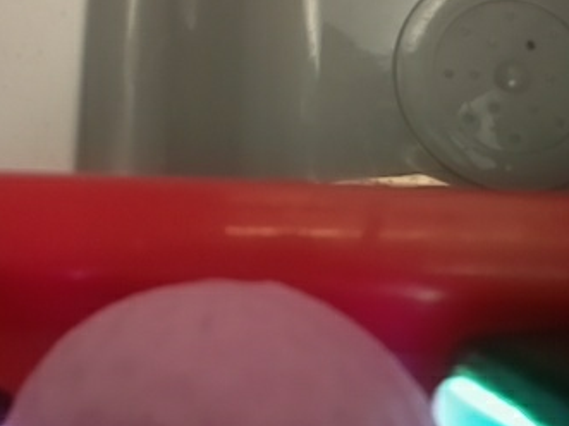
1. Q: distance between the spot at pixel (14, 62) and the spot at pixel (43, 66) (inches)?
Around 0.2 inches.
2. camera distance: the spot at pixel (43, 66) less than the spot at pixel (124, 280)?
Nope.
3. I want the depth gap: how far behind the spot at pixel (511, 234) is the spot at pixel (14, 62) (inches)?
Around 1.1 inches.
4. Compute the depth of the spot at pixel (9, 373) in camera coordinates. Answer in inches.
Around 2.6 inches.
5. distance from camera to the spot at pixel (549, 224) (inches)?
Around 2.3 inches.
